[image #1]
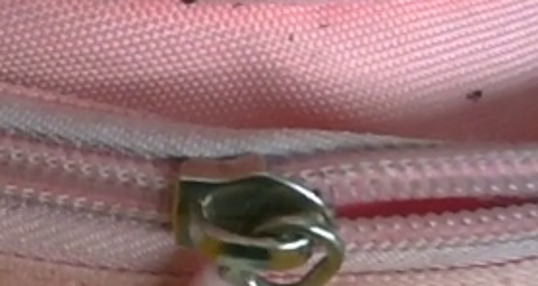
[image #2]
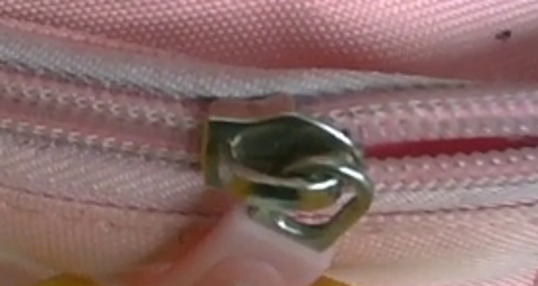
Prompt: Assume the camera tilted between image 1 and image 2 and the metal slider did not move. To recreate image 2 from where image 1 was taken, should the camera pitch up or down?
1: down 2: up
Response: 1: down

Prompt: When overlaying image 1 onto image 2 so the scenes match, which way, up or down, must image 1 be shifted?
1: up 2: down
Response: 1: up

